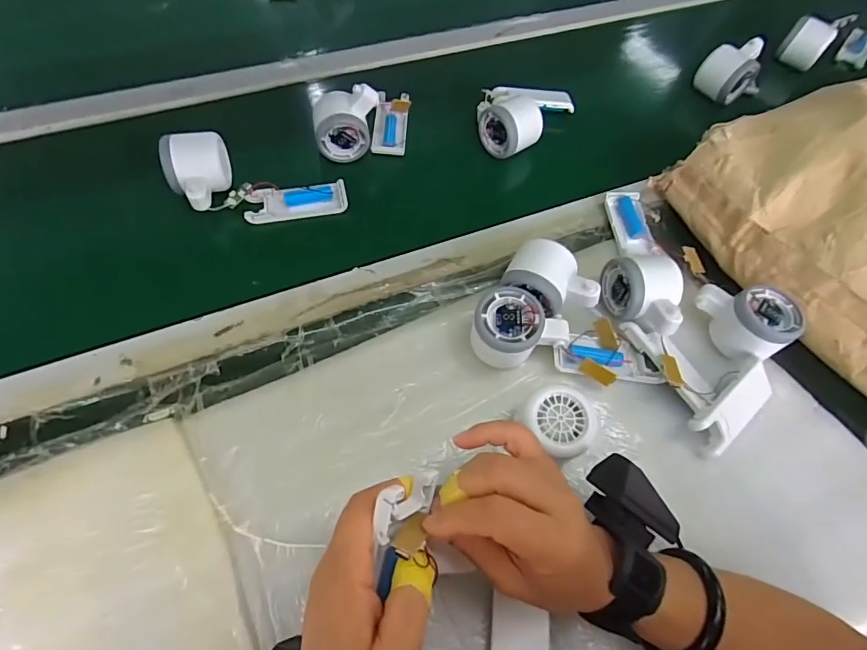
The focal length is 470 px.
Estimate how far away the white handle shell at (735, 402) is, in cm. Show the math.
Edge pixels: (769, 382), (703, 453)
True span ≈ 8.5 cm
Span in the image = √((769 - 703)² + (453 - 382)²) = 97 px
Depth = focal length · true span / span in the image = 470 · 8.5 / 97 = 41.2 cm
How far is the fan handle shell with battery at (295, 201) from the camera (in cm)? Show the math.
Edge pixels: (243, 212), (347, 198)
True span ≈ 11.2 cm
Span in the image = √((347 - 243)² + (212 - 198)²) = 105 px
Depth = focal length · true span / span in the image = 470 · 11.2 / 105 = 50.1 cm
